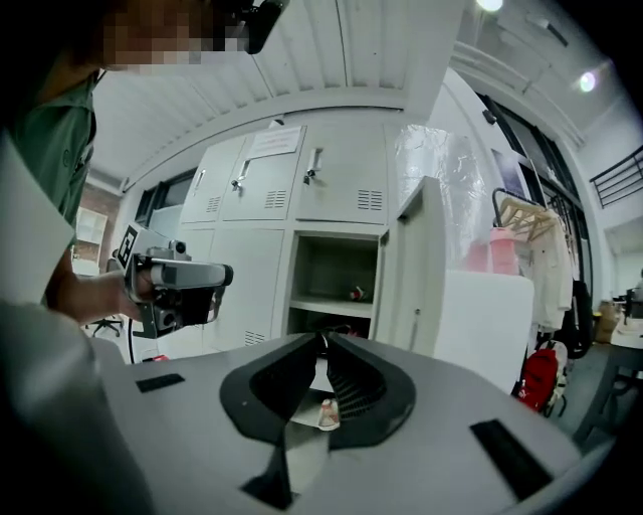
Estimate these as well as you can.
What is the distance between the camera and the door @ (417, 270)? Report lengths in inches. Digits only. 7.3
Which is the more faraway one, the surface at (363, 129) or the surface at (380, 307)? surface at (363, 129)
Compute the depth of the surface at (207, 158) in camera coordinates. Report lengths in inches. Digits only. 22.6
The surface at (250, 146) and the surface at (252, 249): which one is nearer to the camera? surface at (252, 249)
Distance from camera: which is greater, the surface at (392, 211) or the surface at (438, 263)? surface at (392, 211)
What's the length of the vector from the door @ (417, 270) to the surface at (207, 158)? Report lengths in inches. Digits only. 37.9
